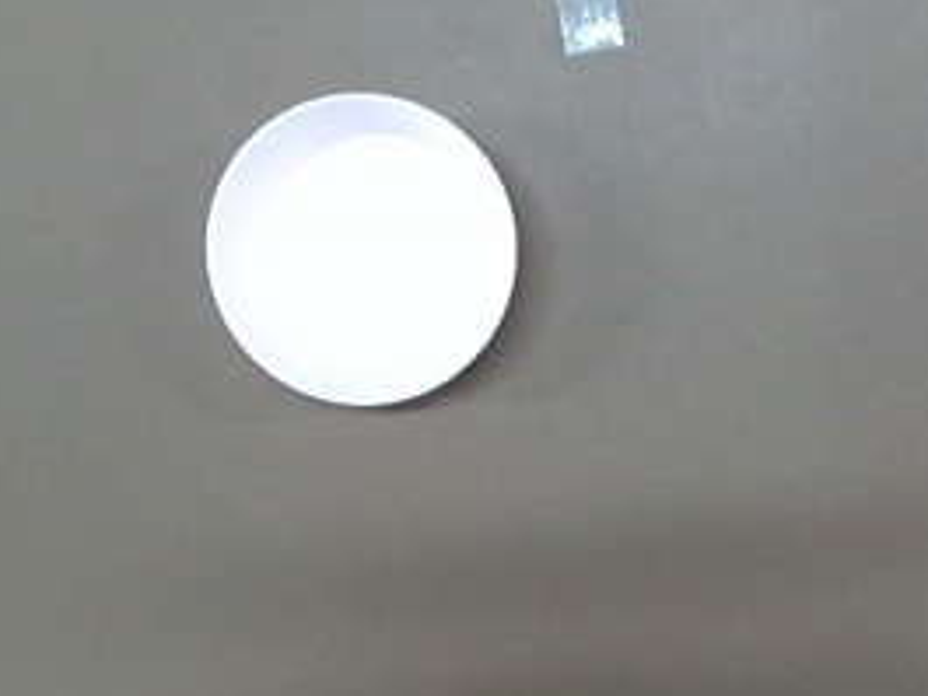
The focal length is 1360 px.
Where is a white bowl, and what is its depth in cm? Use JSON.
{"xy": [358, 215], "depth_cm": 55.7}
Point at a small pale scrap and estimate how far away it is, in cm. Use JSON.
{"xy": [586, 1], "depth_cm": 55.2}
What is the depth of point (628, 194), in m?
0.56
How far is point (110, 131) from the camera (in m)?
0.56
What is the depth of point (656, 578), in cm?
57.7
